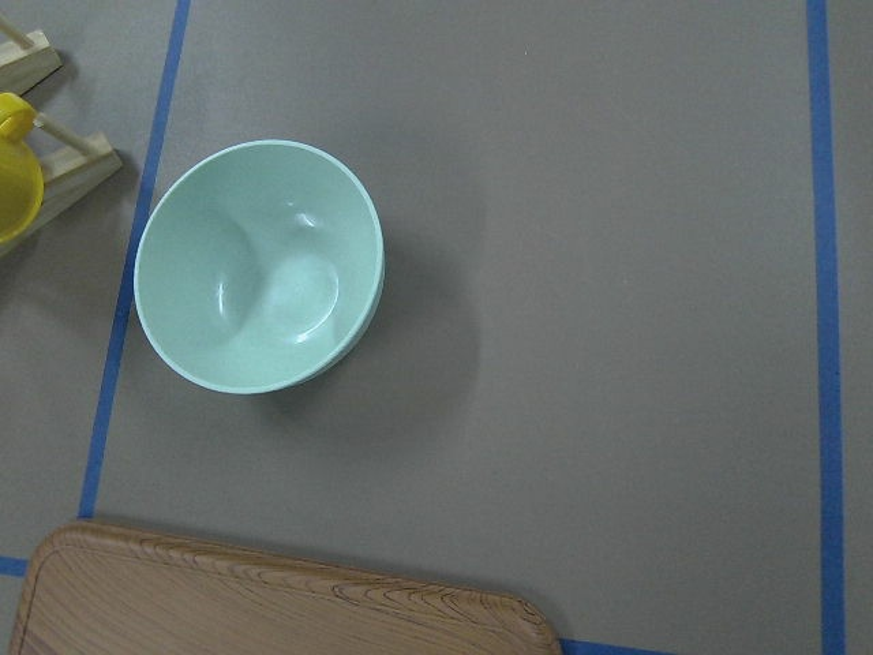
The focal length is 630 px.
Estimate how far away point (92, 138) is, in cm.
40.6
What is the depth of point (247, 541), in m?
0.349
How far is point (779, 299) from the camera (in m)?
0.328
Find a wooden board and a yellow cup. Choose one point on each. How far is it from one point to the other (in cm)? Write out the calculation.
Wooden board: at (113, 590), depth ≈ 34.6 cm
Yellow cup: at (19, 164), depth ≈ 35.3 cm
Difference across the image ≈ 24.2 cm
Depth difference = 35.3 - 34.6 = 0.7 cm
Total distance = sqrt(difference across the image^2 + depth difference^2) = sqrt(24.2^2 + 0.7^2) = 24.2 cm
